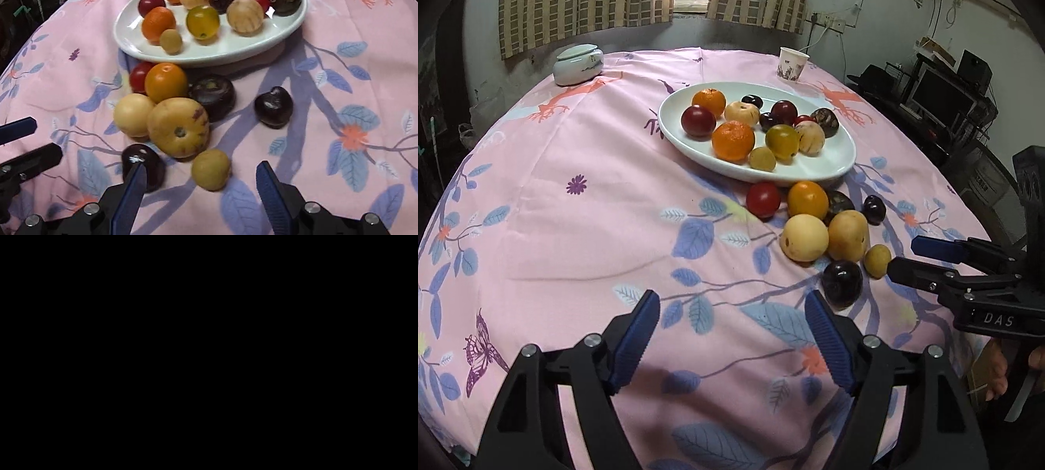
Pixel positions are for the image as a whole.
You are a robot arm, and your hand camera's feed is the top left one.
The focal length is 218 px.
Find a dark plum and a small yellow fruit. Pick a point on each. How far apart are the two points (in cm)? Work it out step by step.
Dark plum: at (153, 167), depth ~ 14.7 cm
Small yellow fruit: at (210, 169), depth ~ 14.0 cm
Difference in the image plane ~ 4.0 cm
Depth difference = 14.7 - 14.0 = 0.7 cm
Straight-line distance = sqrt(difference in the image plane**2 + depth difference**2) = sqrt(4.0**2 + 0.7**2) = 4.1 cm
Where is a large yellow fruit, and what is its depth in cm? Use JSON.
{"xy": [178, 126], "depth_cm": 15.0}
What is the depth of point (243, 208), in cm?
14.0
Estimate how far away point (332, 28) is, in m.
0.219
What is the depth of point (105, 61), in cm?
27.3
